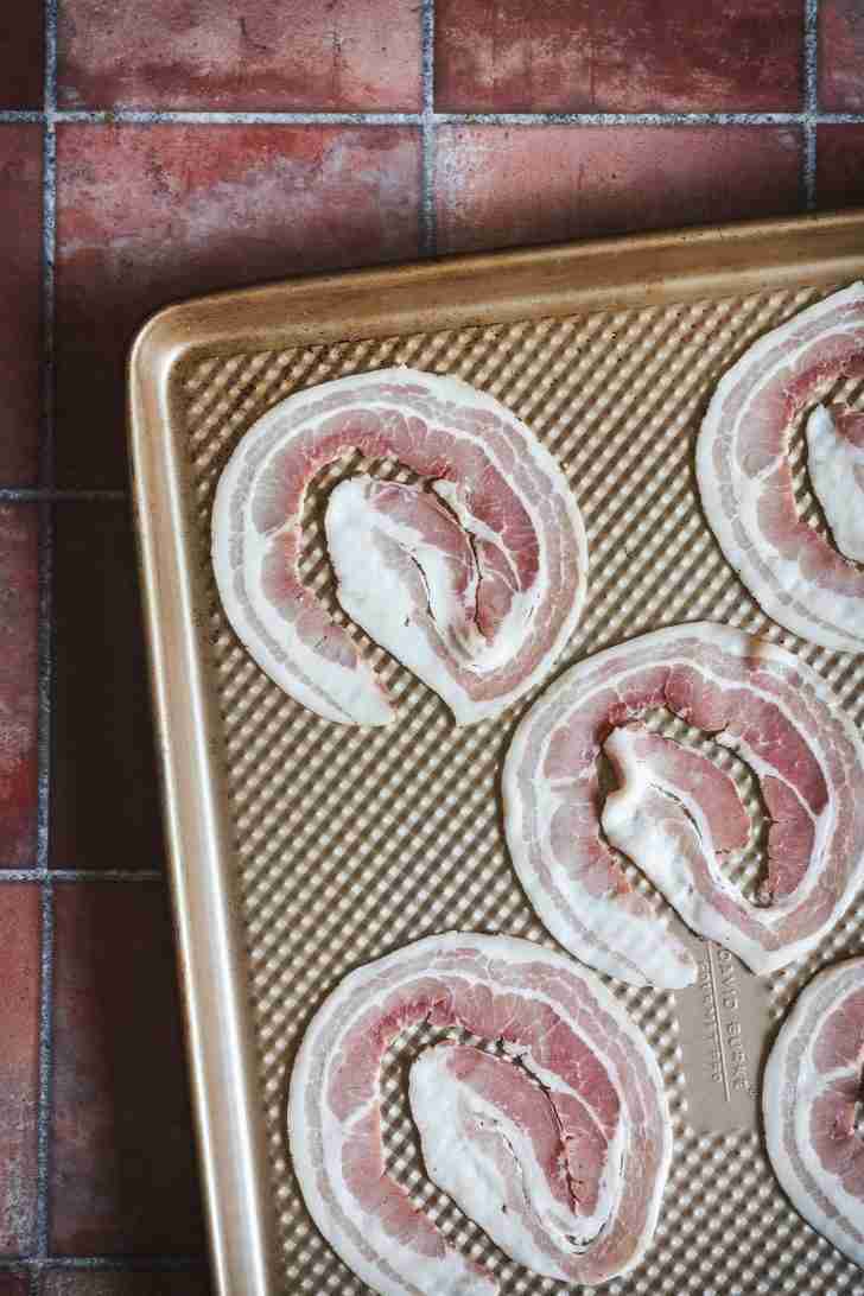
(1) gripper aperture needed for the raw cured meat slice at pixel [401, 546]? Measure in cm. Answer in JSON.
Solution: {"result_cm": 10}
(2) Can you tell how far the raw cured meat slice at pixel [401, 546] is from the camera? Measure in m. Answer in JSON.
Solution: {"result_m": 0.47}
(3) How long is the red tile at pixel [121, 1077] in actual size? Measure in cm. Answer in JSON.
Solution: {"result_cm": 10}
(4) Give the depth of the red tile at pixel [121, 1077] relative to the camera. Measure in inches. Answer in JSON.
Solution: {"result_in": 19}
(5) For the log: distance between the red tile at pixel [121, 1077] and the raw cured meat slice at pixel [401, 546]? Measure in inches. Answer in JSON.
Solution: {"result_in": 7}
